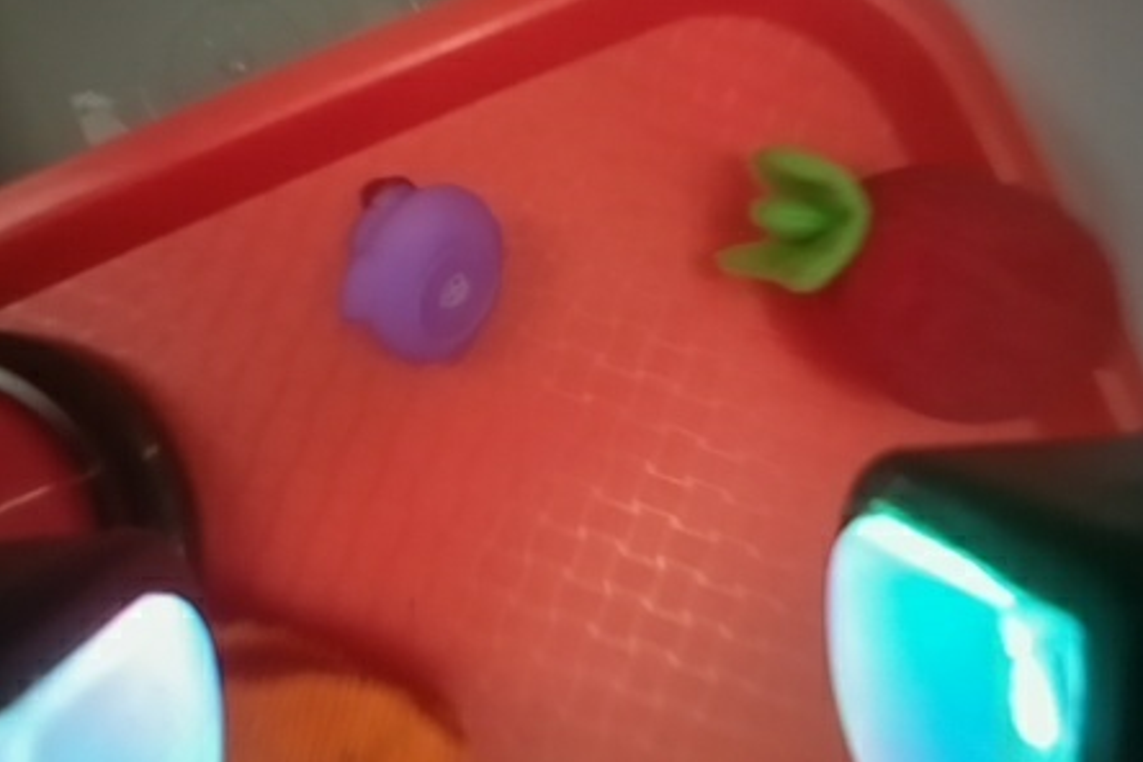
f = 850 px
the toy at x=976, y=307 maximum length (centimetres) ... 6.5
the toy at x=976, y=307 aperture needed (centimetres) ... 4.1
